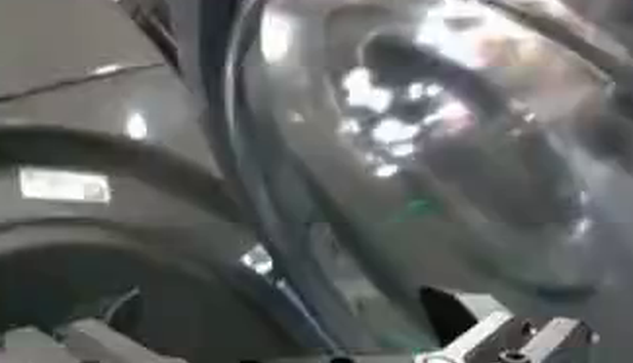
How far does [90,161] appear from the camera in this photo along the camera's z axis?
1.678 feet

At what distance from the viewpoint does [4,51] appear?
0.522m

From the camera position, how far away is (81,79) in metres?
0.554

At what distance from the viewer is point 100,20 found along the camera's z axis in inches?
24.55

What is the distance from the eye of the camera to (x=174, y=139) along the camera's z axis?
0.573 meters

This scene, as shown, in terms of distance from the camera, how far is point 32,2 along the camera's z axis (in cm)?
58.3

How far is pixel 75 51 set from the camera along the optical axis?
22.50 inches

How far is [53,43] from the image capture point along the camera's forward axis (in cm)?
56.2

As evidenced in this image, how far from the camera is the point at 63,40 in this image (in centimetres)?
57.2
